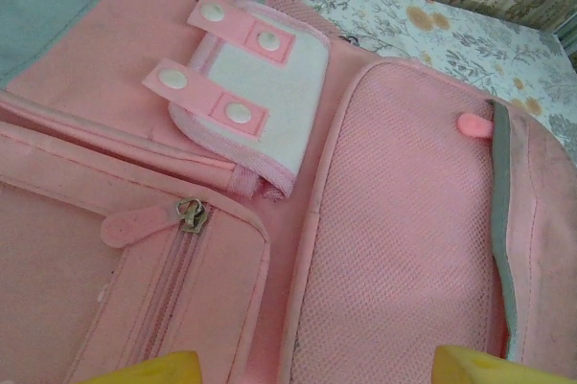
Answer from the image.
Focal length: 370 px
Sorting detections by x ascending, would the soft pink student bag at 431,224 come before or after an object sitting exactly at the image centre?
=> after
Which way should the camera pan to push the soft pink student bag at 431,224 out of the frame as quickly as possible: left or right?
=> left
